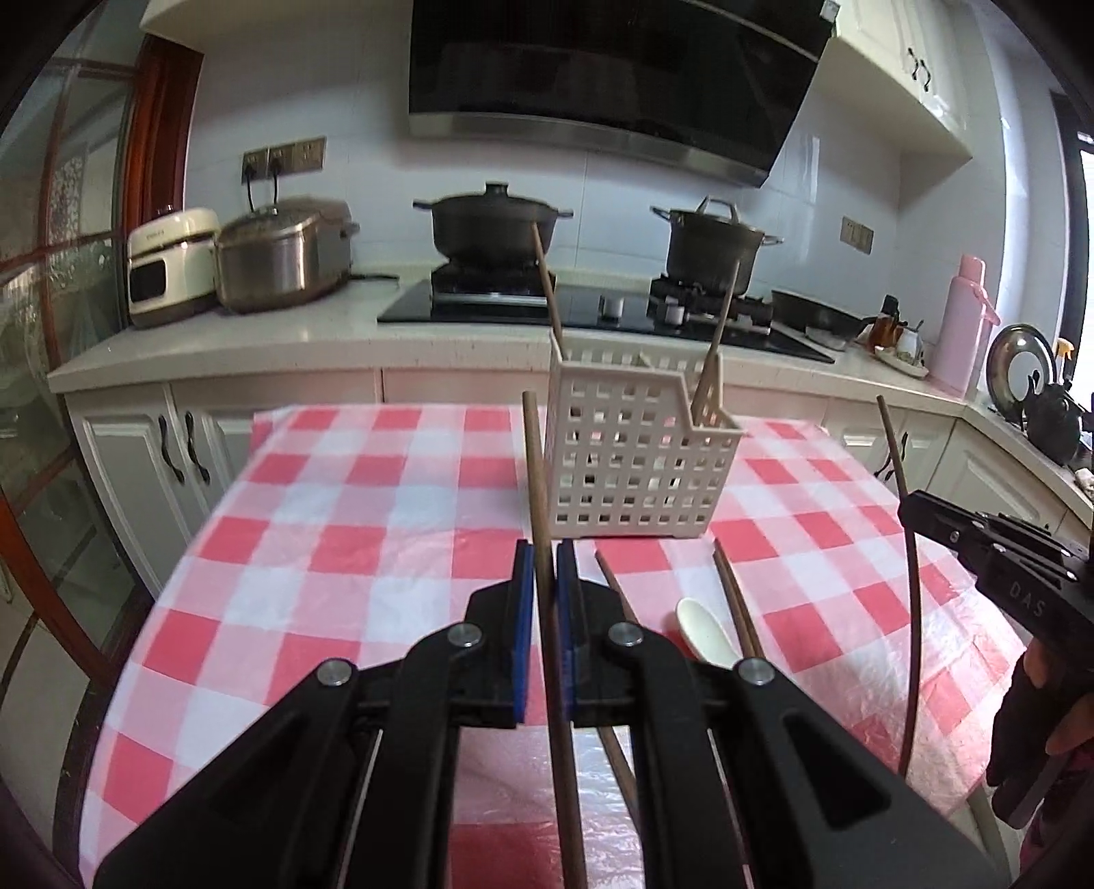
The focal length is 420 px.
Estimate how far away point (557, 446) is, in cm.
29.1
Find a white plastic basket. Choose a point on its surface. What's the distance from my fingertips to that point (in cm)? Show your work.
Where the fingertips would meet: pixel (544, 560), depth ~ 13.1 cm
White plastic basket: pixel (628, 461), depth ~ 30.1 cm
Ahead = object depth - fingertip depth = 30.1 - 13.1 = 17.0 cm
Right of the fingertips ~ 6.0 cm
Down from the fingertips ~ -2.7 cm
Distance = sqrt(ahead**2 + right**2 + down**2) = sqrt(17.0**2 + 6.0**2 + (-2.7)**2) = 18.2 cm
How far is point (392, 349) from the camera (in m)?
0.481
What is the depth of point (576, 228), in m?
0.970
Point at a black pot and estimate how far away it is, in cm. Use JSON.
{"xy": [484, 230], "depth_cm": 62.6}
